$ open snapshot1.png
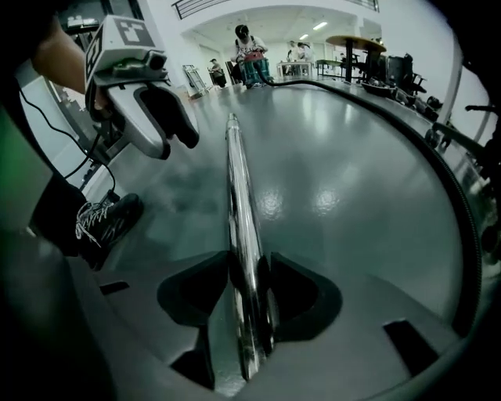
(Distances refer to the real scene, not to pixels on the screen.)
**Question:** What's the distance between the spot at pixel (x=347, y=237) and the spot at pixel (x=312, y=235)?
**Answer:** 0.049 meters.

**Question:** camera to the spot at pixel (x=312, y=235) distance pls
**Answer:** 0.140 meters.

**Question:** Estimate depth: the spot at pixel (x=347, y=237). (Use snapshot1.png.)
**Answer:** 0.124 meters.

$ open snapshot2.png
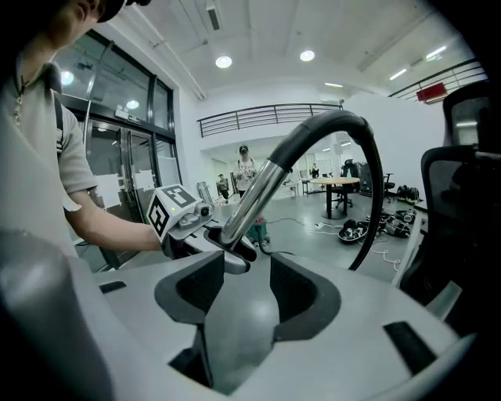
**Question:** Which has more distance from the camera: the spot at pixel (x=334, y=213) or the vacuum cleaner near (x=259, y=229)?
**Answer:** The spot at pixel (x=334, y=213).

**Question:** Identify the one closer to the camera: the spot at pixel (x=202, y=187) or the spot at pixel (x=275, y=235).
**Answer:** The spot at pixel (x=275, y=235).

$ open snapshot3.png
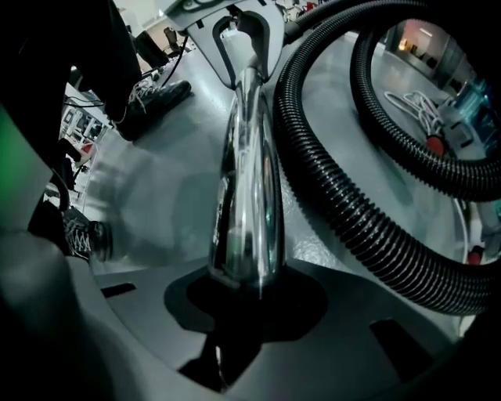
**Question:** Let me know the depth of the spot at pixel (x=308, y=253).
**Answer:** 0.107 meters.

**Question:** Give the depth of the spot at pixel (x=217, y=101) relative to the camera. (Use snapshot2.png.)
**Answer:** 4.105 meters.

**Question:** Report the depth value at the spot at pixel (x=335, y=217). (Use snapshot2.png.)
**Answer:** 2.115 meters.

